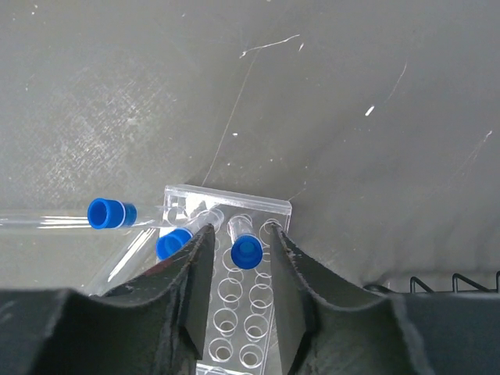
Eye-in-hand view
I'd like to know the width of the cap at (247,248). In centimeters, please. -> 1.3
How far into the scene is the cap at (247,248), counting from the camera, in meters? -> 0.125
